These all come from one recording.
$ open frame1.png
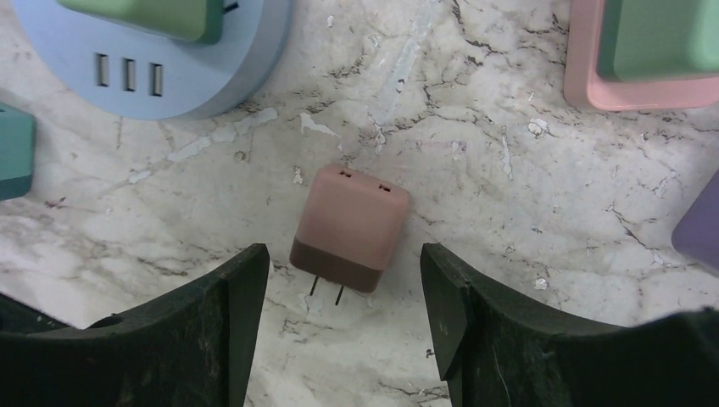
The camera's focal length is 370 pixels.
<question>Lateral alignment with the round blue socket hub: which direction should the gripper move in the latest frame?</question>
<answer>Left.</answer>
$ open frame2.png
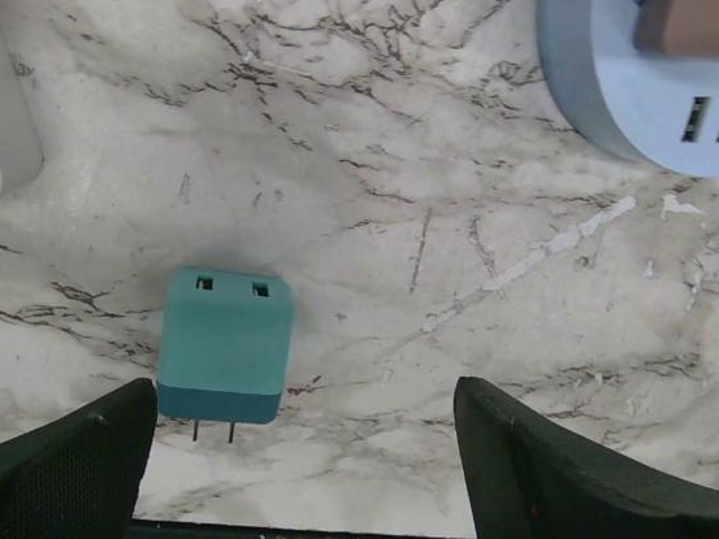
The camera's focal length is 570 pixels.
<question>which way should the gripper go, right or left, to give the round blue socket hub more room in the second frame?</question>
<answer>Left.</answer>
